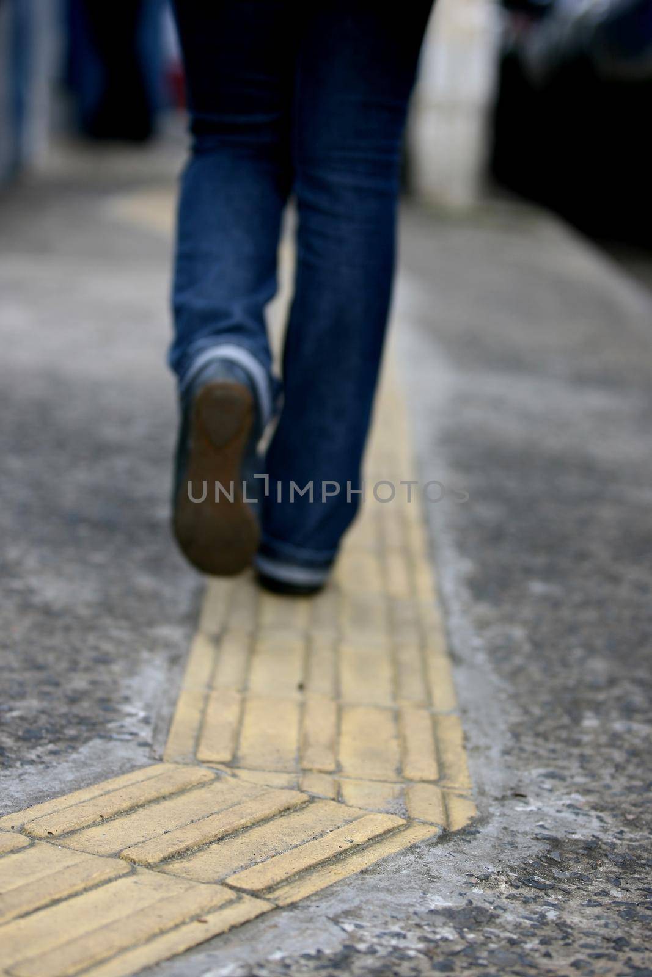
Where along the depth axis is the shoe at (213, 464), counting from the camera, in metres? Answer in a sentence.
From where the picture was taken, the shoe at (213, 464) is about 2.12 m away.

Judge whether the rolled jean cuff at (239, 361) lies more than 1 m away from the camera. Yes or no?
Yes.

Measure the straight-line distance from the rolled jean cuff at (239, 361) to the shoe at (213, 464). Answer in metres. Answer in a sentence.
Taking depth into account, the rolled jean cuff at (239, 361) and the shoe at (213, 464) are 0.12 m apart.

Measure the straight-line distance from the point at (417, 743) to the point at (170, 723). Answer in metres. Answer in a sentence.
Measured in 3D, the distance from the point at (417, 743) to the point at (170, 723) is 0.25 m.

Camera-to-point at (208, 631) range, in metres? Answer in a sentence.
In camera coordinates, the point at (208, 631) has a depth of 2.28 m.

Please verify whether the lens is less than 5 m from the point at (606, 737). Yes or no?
Yes.

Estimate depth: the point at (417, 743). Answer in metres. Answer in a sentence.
The point at (417, 743) is at a depth of 2.05 m.

